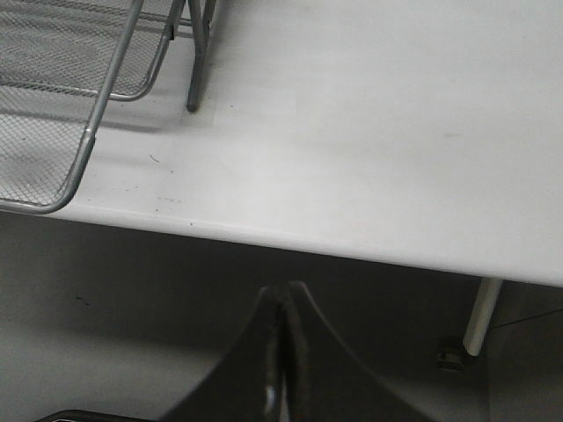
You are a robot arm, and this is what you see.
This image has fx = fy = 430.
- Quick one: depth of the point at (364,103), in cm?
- about 41.3 cm
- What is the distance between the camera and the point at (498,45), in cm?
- about 44.5 cm
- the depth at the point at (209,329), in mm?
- about 1076 mm
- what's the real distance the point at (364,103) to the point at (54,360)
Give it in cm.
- about 100.7 cm
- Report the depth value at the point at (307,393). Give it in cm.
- about 6.6 cm
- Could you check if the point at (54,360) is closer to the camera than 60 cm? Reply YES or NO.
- NO
